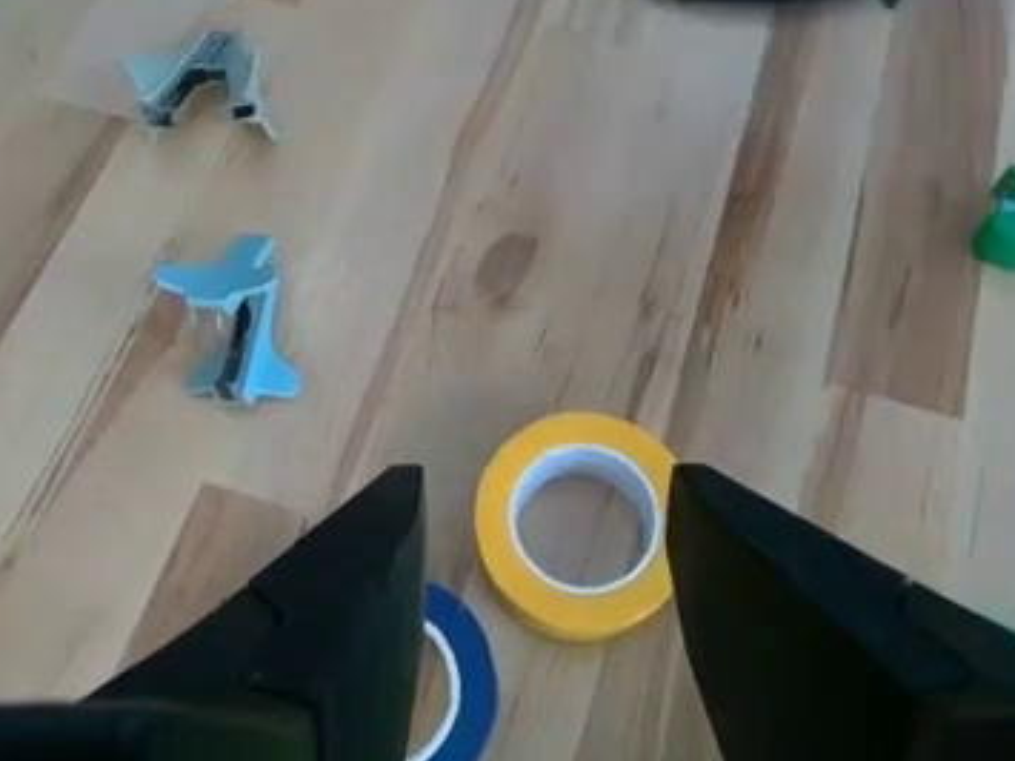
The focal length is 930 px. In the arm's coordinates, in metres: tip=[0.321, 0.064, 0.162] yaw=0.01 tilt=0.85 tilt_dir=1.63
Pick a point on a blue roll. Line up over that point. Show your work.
Blue roll: at (456, 682)
Going straight down, the gripper lands at: (542, 695)
Gap right in the picture ≈ -0.023 m
Gap up in the picture ≈ 0.001 m
Picture right, in the arm's axes = (cos(yaw), sin(yaw)) = (cos(0.01), sin(0.01)) = (1.000, 0.010)
Picture up, in the arm's axes = (-sin(yaw), cos(yaw)) = (-0.010, 1.000)
Move = gap right · picture right + gap up · picture up = -0.023 · (1.000, 0.010) + 0.001 · (-0.010, 1.000) = (-0.023, 0.001) m
Target = tip + move = (0.321, 0.064) + (-0.023, 0.001) = (0.298, 0.065) m
Length of the move = √((-0.023)² + 0.001²) = 0.023 m
Lined up before the move (within 0.02 m)? 0.023 ≥ 0.02, so no
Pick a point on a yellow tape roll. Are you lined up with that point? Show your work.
Yellow tape roll: at (581, 522)
Going straight down, the gripper lands at: (542, 695)
Gap right in the picture ≈ 0.013 m
Gap up in the picture ≈ 0.050 m
Picture right, in the arm's axes = (cos(yaw), sin(yaw)) = (cos(0.01), sin(0.01)) = (1.000, 0.010)
Picture up, in the arm's axes = (-sin(yaw), cos(yaw)) = (-0.010, 1.000)
Move = gap right · picture right + gap up · picture up = 0.013 · (1.000, 0.010) + 0.050 · (-0.010, 1.000) = (0.012, 0.050) m
Target = tip + move = (0.321, 0.064) + (0.012, 0.050) = (0.333, 0.114) m
Length of the move = √(0.012² + 0.050²) = 0.051 m
Lined up (within 0.02 m)? 0.051 ≥ 0.02, so no
